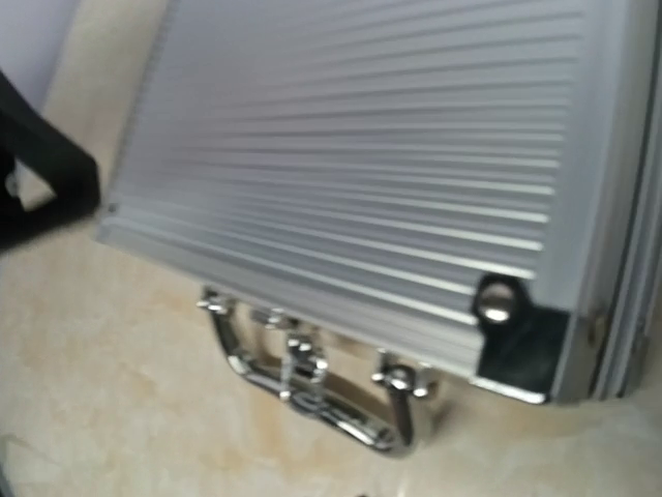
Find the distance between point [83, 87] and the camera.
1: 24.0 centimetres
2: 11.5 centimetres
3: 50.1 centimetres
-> 3
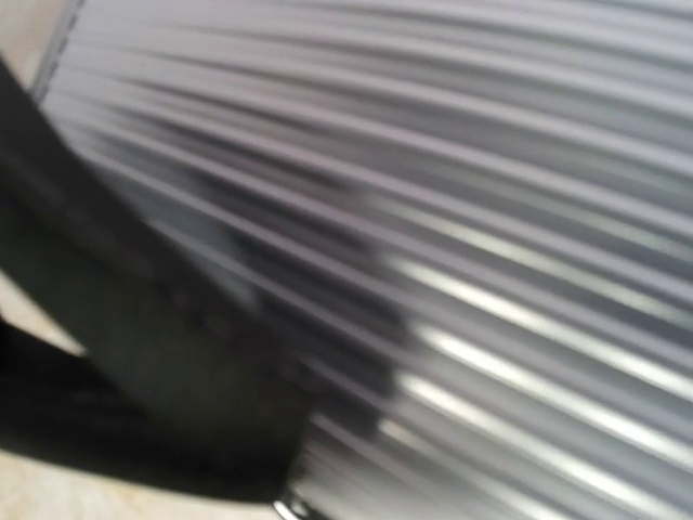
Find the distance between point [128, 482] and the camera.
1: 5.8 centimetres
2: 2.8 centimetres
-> 1
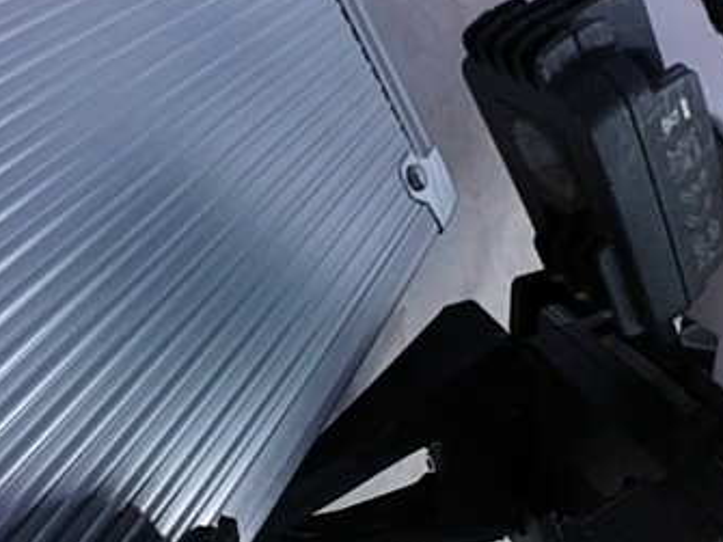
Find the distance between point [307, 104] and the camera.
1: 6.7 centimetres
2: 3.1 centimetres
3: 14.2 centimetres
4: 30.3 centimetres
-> 3
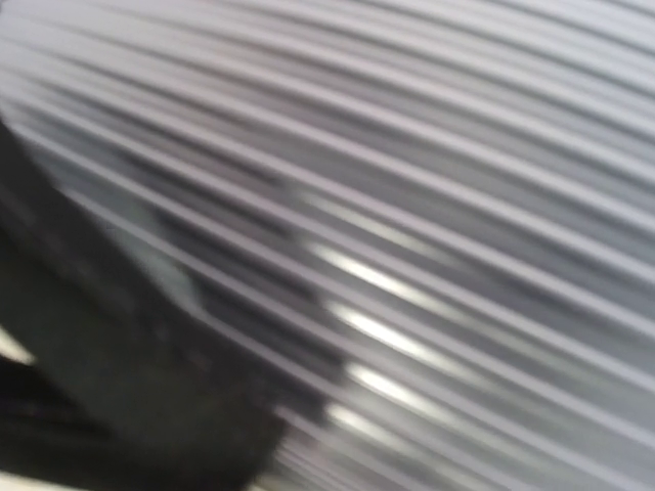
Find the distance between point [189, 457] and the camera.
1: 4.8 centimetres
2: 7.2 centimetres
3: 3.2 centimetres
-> 1
